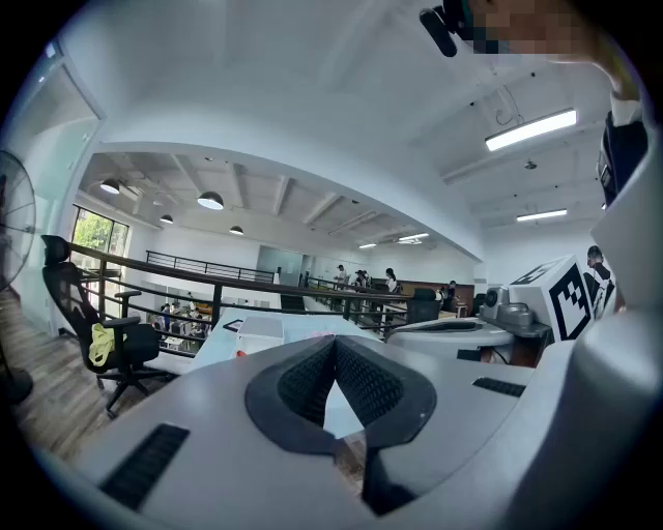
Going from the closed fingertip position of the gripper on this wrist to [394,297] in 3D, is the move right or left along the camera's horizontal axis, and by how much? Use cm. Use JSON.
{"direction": "right", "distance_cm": 87.4}

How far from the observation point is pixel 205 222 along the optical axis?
5286mm

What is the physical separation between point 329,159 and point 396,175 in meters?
1.19

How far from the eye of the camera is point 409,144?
2.45 m

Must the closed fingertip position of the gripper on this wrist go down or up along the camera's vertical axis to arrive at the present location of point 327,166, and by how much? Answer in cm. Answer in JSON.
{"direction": "up", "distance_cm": 120.0}

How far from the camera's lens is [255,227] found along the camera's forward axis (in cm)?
608.9

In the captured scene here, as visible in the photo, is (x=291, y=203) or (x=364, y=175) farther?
(x=291, y=203)

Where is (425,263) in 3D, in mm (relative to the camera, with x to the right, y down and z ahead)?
(3748, 46, 5745)

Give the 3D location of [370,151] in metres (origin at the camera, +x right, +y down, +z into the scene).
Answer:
(0.576, -1.666, 2.027)

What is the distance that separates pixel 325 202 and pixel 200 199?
382.0 centimetres

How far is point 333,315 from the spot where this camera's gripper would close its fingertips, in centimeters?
163.6

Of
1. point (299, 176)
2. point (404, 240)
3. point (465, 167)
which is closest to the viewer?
point (299, 176)

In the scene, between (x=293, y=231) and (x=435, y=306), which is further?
(x=293, y=231)

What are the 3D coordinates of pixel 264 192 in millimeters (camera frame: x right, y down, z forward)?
(-2477, -2598, 5222)

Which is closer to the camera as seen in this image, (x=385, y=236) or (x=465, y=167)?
(x=465, y=167)

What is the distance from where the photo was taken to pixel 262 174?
4228 mm

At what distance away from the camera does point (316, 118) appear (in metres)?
1.67

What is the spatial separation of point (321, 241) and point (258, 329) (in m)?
6.52

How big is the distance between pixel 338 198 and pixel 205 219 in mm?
5415

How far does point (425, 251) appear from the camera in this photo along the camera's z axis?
5.85 m

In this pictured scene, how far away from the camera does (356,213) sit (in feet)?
19.02

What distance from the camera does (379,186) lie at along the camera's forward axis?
202.3 cm

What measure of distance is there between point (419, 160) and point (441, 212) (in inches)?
45.53

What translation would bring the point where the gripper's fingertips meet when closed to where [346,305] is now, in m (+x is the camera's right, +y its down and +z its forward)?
(0.161, 0.456, 1.668)

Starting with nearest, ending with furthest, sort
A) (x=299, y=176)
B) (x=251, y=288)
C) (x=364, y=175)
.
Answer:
(x=251, y=288) < (x=299, y=176) < (x=364, y=175)

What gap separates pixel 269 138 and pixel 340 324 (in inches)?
81.73

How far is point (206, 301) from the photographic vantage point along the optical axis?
1.15 meters
